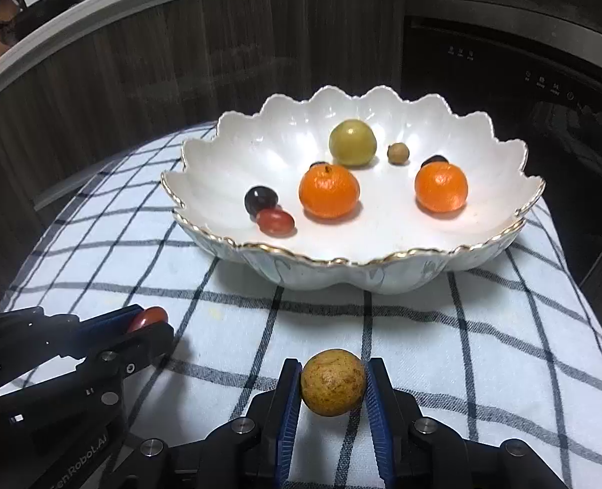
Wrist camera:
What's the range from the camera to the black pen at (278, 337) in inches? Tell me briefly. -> There isn't a black pen in this view.
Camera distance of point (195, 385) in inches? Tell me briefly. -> I'd say 6.2 in.
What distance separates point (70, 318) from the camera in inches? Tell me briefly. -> That's 4.9 in.
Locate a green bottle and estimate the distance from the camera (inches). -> I can't see the green bottle here.
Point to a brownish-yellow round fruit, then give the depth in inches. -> (333, 382), 4.0 in
